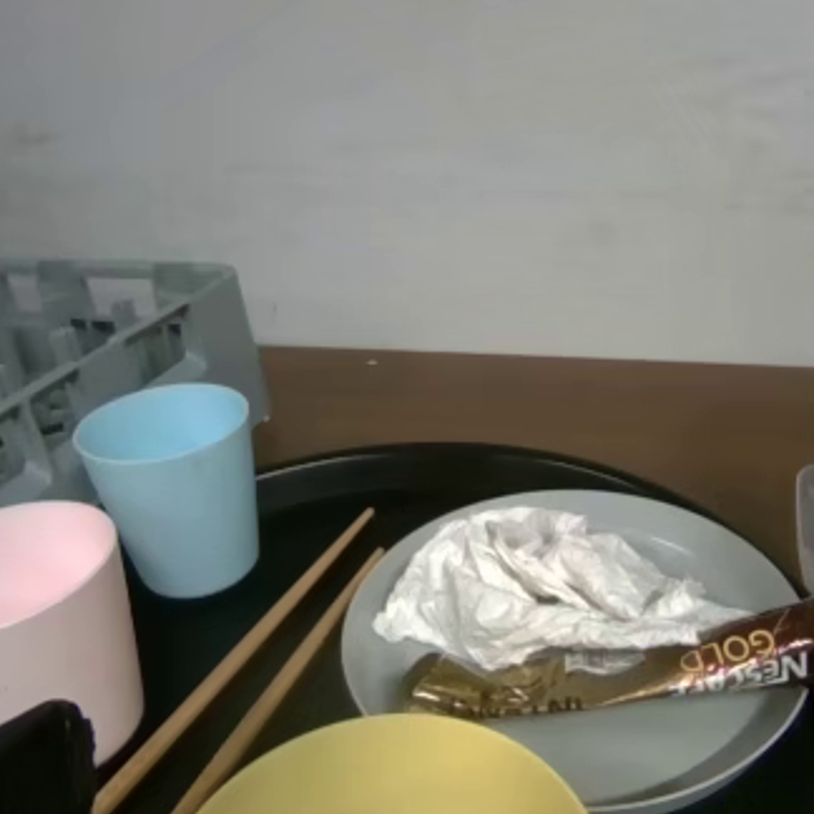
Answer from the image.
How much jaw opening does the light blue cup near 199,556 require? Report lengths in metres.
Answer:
Roughly 0.064 metres
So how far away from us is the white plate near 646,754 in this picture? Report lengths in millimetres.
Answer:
Roughly 294 millimetres
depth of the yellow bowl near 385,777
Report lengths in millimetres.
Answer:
Roughly 255 millimetres
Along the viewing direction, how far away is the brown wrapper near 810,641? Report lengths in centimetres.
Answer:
Roughly 27.2 centimetres
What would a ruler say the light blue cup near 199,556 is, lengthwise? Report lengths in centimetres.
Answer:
Roughly 10.0 centimetres
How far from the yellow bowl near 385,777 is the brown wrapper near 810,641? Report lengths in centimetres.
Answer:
Roughly 14.7 centimetres
